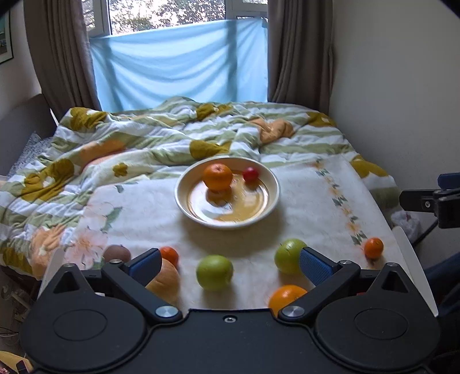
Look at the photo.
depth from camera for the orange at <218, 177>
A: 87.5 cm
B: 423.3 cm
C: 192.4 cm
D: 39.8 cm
D: 39.8 cm
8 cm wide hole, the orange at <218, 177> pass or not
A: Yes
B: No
A: Yes
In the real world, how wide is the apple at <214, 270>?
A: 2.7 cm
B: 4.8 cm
B: 4.8 cm
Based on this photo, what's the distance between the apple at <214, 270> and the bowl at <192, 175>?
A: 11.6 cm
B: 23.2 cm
B: 23.2 cm
